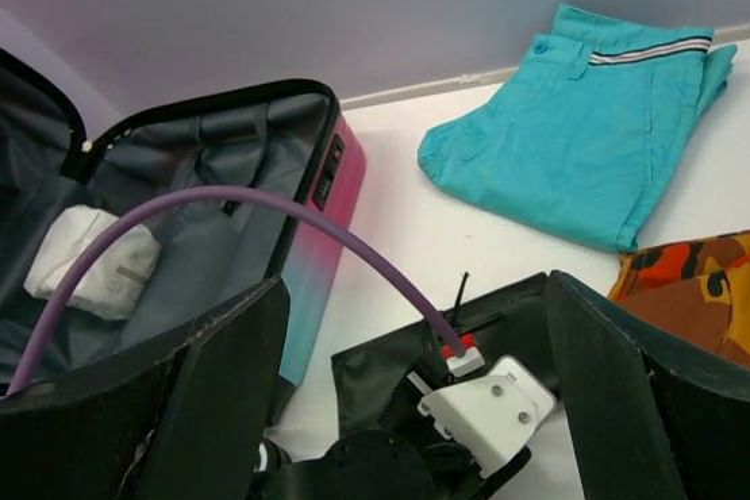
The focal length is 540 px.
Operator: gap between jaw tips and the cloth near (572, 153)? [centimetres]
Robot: Roughly 44 cm
